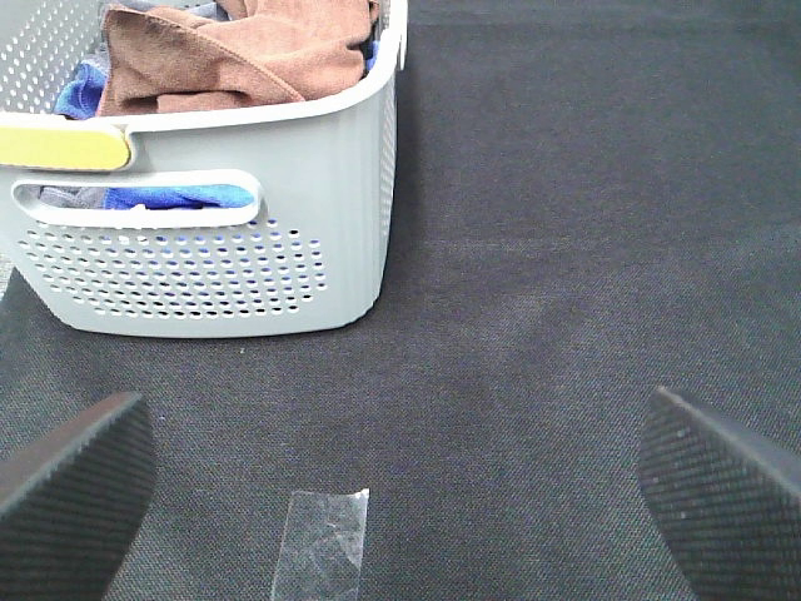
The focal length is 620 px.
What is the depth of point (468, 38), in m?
0.669
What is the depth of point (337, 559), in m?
0.333
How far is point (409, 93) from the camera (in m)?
0.606
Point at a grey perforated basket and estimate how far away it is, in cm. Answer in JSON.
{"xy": [252, 139], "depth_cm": 28.0}
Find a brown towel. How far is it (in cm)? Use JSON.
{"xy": [239, 56], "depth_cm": 42.9}
